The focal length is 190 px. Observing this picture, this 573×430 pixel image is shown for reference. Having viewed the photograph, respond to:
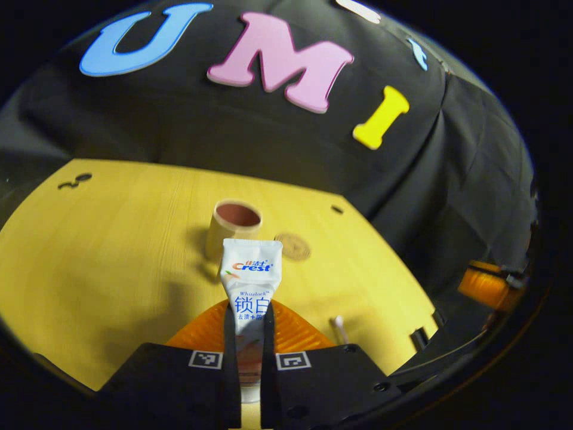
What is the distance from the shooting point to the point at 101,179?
313 millimetres

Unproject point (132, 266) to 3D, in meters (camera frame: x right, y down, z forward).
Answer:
(-0.229, 0.090, 0.210)

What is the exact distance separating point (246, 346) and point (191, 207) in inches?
14.61

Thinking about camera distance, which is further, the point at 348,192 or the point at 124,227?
the point at 348,192

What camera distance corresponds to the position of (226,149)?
50.7 cm

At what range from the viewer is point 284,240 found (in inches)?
16.90

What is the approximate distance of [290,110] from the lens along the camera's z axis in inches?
18.45

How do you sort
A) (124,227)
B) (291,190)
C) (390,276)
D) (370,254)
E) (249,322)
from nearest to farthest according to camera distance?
(249,322)
(124,227)
(390,276)
(370,254)
(291,190)

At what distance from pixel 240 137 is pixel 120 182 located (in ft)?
1.18

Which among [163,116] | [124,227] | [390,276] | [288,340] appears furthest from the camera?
[390,276]

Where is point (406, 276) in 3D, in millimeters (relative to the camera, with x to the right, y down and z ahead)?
(391, 208, 490)

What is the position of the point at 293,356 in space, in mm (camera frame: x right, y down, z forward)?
(7, 68, 61)

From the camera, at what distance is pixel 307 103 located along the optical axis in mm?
462

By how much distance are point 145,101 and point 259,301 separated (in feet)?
1.76

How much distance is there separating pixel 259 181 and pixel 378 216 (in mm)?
662

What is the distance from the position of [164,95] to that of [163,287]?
482mm

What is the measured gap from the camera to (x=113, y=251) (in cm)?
20.8

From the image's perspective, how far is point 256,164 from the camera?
0.59 metres

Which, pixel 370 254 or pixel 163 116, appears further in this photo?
pixel 370 254

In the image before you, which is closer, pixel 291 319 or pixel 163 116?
pixel 291 319

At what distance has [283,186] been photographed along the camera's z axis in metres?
0.68

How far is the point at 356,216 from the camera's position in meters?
0.74

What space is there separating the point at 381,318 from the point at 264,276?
34.2 cm
